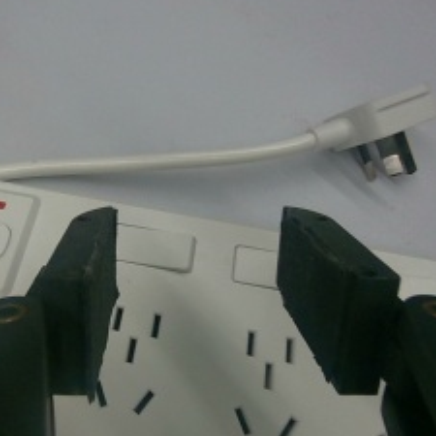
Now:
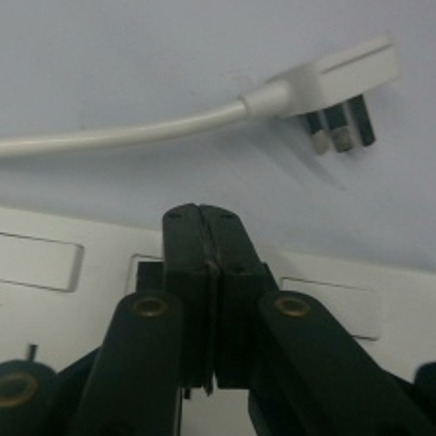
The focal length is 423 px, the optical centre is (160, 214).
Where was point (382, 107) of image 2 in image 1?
[419, 144]
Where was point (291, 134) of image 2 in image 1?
[345, 164]
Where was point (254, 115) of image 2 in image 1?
[321, 145]
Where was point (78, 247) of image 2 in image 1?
[192, 237]
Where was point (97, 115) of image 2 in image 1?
[185, 144]
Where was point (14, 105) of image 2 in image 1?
[116, 134]
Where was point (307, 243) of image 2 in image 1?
hidden
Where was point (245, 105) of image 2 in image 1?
[314, 136]
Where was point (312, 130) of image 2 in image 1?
[364, 161]
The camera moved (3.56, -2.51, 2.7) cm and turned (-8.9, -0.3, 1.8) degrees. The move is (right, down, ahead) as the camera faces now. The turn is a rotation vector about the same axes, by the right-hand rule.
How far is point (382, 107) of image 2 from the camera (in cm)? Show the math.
In image 1: (419, 144)
Lens distortion: small
Without the rotation = (419, 144) rotated by (8.9, 0.3, -1.8) degrees = (429, 65)
Parallax in x = 429 − 382 = 47 px
Pixels from centre = 429 − 160 = 269 px
Depth = (focal length × move right − pixels from centre × move ahead) / parallax = (423 × 3.56 − 269 × 2.7) / 47 = (1505.88 − 726.3) / 47 = 779.58 / 47 = 16.6 cm
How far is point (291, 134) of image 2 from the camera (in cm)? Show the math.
In image 1: (345, 164)
Lens distortion: small
Without the rotation = (345, 164) rotated by (8.9, 0.3, -1.8) degrees = (351, 89)
Parallax in x = 351 − 291 = 60 px
Pixels from centre = 351 − 160 = 191 px
Depth = (focal length × move right − pixels from centre × move ahead) / parallax = (423 × 3.56 − 191 × 2.7) / 60 = (1505.88 − 515.7) / 60 = 990.18 / 60 = 16.5 cm
